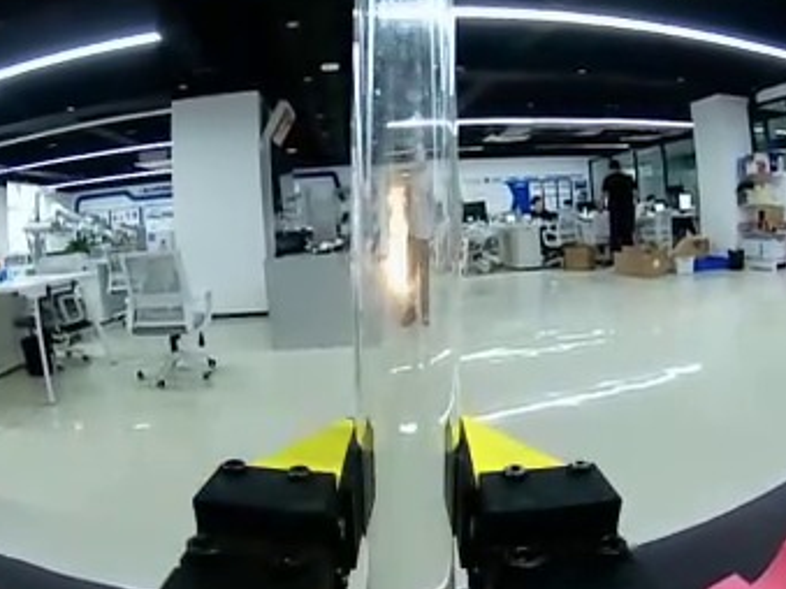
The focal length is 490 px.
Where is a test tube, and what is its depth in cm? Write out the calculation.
Location: (404, 240)
Edge pixels: (355, 320), (457, 320)
Span in the image = 457 - 355 = 102 px
True span: about 2.0 cm
Distance = focal length * true span / span in the image = 490 * 2.0 / 102 = 9.6 cm
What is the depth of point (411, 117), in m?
0.09
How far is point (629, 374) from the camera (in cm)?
261.2
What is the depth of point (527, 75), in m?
5.03
